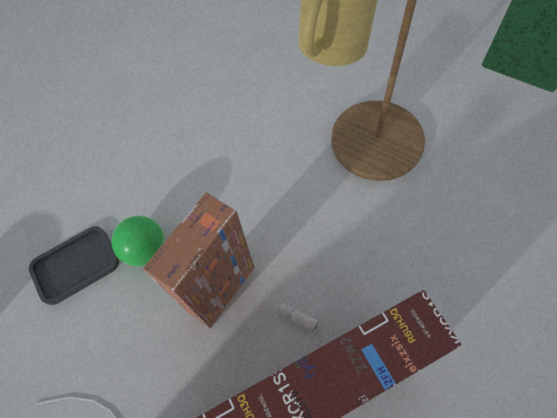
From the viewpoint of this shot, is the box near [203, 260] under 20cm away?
nope
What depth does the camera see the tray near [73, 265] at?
~63.5cm
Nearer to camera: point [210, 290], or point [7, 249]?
point [210, 290]
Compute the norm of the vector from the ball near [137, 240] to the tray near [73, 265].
~12.4cm
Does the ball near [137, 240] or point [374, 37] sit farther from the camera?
point [374, 37]
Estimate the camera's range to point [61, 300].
~61.6cm
